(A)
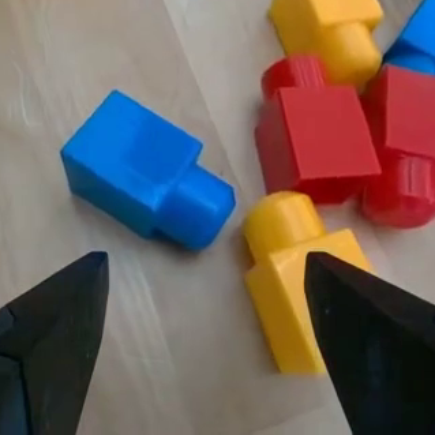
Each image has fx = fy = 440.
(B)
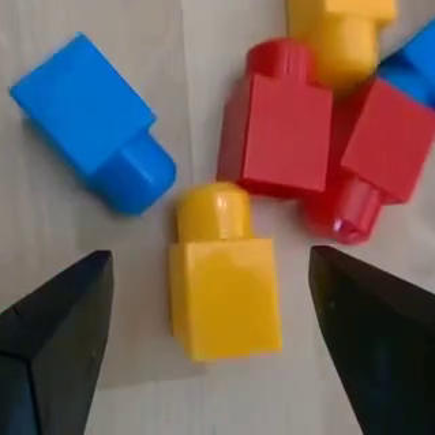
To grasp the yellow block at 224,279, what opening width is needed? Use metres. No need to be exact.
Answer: 0.04 m
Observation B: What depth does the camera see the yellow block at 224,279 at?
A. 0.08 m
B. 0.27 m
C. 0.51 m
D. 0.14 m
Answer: D
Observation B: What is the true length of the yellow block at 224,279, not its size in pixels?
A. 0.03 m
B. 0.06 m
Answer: B
